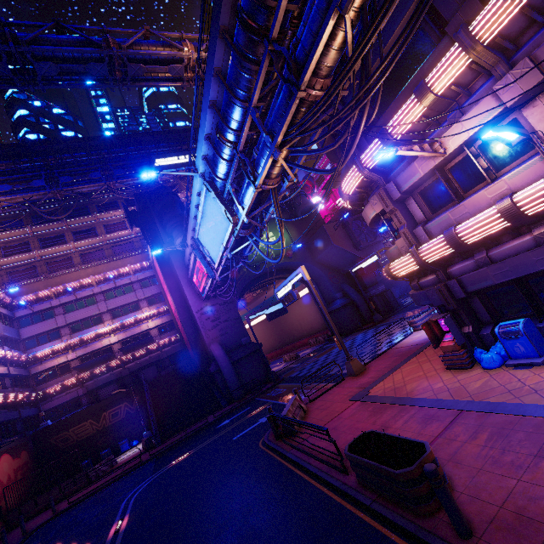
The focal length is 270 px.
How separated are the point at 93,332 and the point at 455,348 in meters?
41.1

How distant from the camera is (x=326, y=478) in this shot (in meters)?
7.60

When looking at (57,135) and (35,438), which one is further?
(57,135)

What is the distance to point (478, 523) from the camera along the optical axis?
4488 millimetres

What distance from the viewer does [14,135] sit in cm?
7175

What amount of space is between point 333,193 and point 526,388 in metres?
62.7

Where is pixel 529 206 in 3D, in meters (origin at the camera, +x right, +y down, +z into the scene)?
(7.33, -1.85, 7.73)

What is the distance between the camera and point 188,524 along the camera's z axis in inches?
361

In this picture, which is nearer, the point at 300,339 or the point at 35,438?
the point at 35,438

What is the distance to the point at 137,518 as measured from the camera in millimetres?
11609

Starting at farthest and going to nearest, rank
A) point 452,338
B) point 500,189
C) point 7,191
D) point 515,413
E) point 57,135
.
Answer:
point 57,135
point 7,191
point 452,338
point 500,189
point 515,413

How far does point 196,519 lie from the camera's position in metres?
9.23

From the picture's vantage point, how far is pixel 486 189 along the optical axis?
29.2 ft

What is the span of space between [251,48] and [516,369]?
1387 cm

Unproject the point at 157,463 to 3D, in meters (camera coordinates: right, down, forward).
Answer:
(-7.91, 13.27, 18.83)

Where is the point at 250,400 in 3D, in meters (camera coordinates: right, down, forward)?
(-1.95, 11.56, 24.42)

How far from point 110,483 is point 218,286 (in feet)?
56.1

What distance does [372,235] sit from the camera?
35.2 meters

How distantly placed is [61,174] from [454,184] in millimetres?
56106

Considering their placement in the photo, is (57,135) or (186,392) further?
(57,135)

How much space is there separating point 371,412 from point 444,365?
3.43 m

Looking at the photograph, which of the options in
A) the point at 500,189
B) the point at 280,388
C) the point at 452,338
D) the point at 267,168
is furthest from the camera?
the point at 280,388

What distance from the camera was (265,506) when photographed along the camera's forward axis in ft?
26.6
